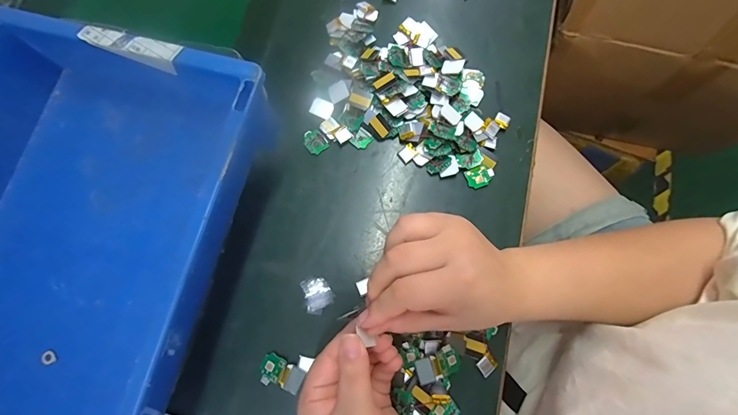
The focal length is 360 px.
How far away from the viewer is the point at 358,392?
0.23m

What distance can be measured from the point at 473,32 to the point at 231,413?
44.2cm

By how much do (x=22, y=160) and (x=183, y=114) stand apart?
139 mm

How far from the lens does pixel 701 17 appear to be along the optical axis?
0.39m

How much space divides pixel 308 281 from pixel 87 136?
0.22 metres

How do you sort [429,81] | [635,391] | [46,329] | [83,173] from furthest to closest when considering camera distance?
[429,81]
[83,173]
[46,329]
[635,391]

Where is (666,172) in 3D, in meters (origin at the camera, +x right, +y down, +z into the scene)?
(0.949, -0.113, 1.142)

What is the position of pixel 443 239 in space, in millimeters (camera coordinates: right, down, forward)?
(50, 22, 240)

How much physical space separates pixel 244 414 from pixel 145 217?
7.28 inches

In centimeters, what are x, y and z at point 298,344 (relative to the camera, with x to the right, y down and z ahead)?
(-6.3, 12.3, 32.2)

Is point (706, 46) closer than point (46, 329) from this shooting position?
No

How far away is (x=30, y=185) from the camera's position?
289 mm

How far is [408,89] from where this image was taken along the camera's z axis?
36.0 centimetres

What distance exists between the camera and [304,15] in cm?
39.9

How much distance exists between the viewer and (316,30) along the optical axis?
392mm

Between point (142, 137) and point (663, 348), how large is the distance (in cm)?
40.1

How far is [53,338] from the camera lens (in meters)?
0.26

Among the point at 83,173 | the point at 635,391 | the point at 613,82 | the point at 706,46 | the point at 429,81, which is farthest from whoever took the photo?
the point at 613,82

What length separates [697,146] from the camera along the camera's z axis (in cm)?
59.6

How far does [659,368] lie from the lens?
0.21m

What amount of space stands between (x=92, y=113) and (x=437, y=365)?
14.08 inches

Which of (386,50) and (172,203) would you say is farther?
(386,50)

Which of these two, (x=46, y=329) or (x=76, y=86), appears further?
(x=76, y=86)
